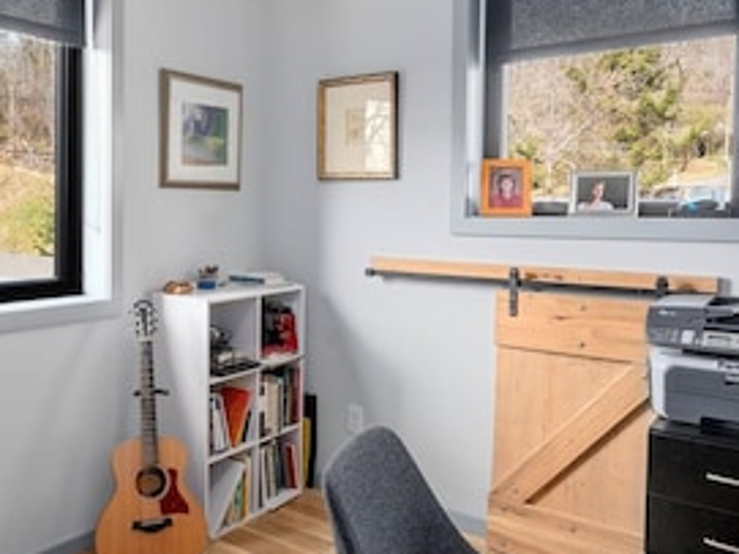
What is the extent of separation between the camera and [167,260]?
111 inches

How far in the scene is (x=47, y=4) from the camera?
2.32 metres

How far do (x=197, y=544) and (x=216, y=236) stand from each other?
125 cm

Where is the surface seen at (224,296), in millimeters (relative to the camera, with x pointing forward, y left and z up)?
(2675, 566, -63)

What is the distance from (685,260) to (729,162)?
1.21 feet

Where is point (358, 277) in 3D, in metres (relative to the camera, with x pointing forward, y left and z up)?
(3.10, 0.07, 0.02)

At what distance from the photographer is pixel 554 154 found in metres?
2.82

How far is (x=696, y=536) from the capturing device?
2018 millimetres

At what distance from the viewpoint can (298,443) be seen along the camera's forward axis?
10.4 feet

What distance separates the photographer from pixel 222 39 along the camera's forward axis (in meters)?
2.97

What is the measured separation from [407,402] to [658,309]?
1.17 m

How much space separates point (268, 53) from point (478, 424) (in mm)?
1841

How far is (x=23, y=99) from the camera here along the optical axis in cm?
234

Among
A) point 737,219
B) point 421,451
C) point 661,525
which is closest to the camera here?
point 661,525

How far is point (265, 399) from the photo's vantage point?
2.96 metres

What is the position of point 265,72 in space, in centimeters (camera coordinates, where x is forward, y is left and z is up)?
(322, 50, 97)

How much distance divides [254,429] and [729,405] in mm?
1637

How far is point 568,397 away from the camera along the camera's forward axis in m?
2.63

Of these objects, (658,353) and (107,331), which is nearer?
(658,353)

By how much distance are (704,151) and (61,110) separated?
2.28m

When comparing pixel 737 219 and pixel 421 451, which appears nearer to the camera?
pixel 737 219

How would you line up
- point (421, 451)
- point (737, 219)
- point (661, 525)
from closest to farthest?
point (661, 525)
point (737, 219)
point (421, 451)

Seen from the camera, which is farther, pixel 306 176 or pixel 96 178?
pixel 306 176
